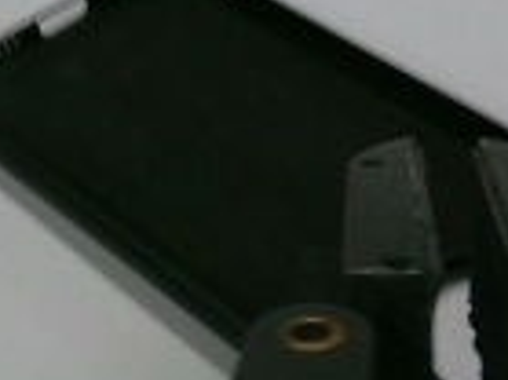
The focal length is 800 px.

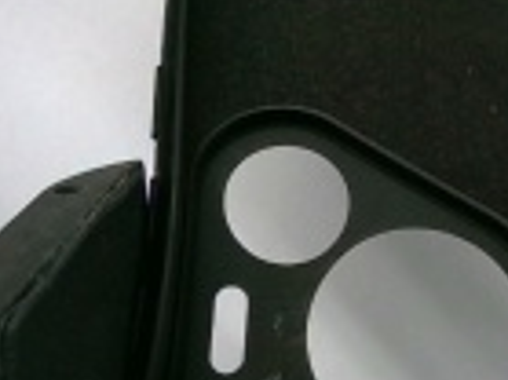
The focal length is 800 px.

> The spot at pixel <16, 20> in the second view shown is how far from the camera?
It's about 8.3 inches away.
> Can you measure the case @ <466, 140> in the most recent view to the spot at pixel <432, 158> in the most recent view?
I get 0.2 inches.
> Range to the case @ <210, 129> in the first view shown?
Roughly 7.2 inches.
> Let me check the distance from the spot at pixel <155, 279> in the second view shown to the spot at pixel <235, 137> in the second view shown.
Just about 0.7 inches.
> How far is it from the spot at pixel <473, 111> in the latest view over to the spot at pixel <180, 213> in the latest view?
Approximately 1.4 inches.
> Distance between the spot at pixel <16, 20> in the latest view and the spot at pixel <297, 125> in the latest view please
They're about 5.4 inches apart.
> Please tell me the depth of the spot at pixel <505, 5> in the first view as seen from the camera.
8.2 inches from the camera.
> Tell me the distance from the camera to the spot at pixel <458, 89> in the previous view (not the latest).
Its depth is about 7.5 inches.
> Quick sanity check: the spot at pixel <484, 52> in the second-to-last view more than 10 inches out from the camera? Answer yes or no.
no
